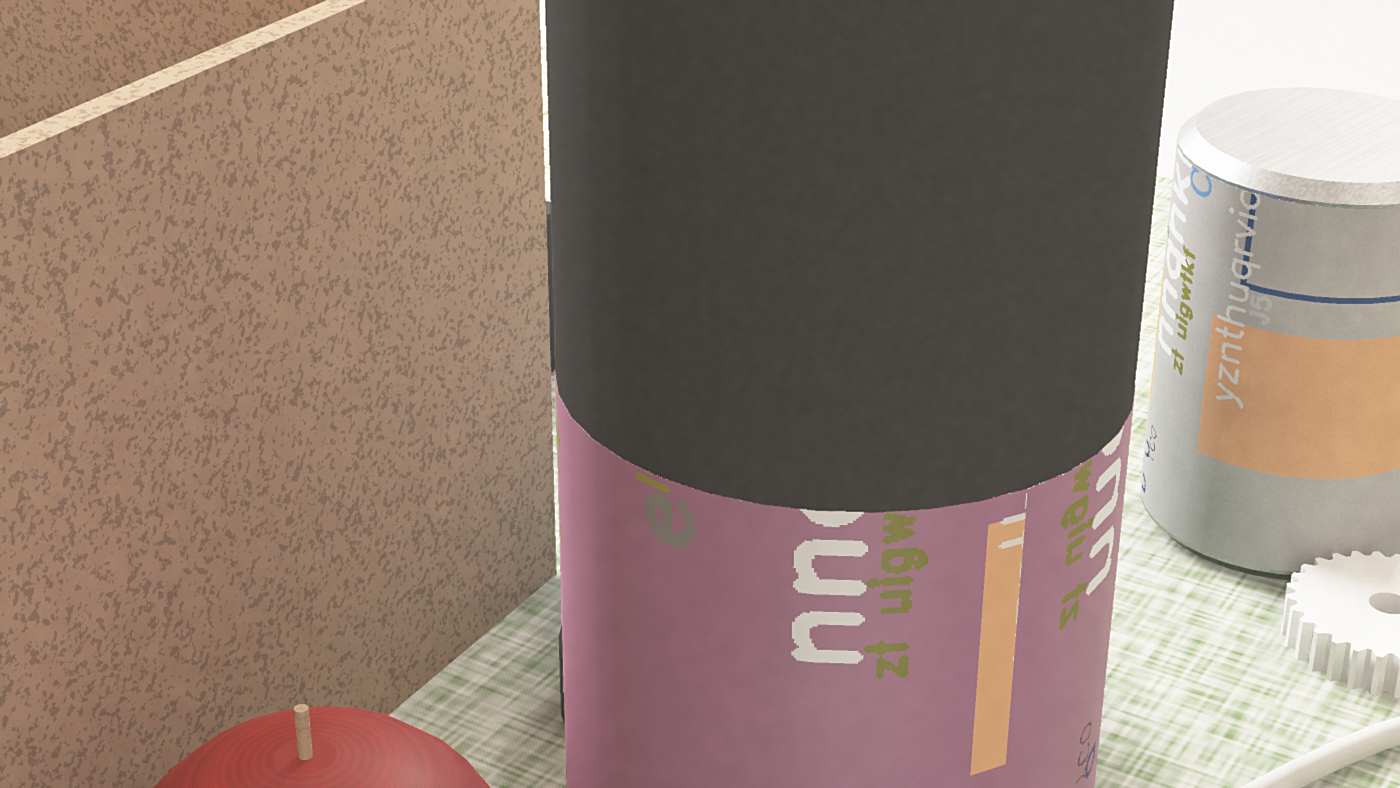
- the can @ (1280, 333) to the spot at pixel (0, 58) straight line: 34 cm
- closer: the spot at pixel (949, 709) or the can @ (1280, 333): the spot at pixel (949, 709)
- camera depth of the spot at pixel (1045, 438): 31 cm
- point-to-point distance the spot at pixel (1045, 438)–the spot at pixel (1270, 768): 23 cm
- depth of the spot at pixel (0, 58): 60 cm
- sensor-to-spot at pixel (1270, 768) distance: 51 cm
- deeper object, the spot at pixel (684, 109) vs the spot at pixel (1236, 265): the spot at pixel (1236, 265)
